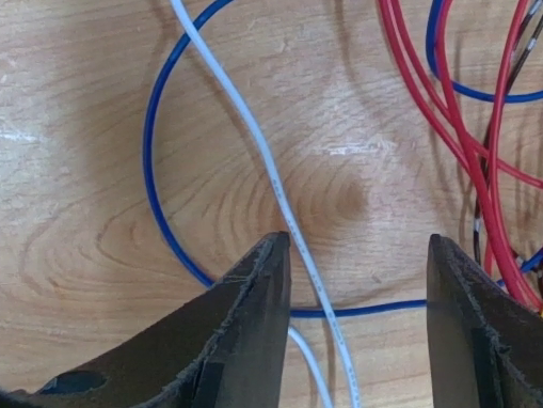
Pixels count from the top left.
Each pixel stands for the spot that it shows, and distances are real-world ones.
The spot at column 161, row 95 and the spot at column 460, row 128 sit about 6.8cm from each other.
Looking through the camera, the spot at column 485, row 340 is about 8.7cm away.
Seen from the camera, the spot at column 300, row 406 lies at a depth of 18.1cm.
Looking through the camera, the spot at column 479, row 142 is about 17.3cm away.
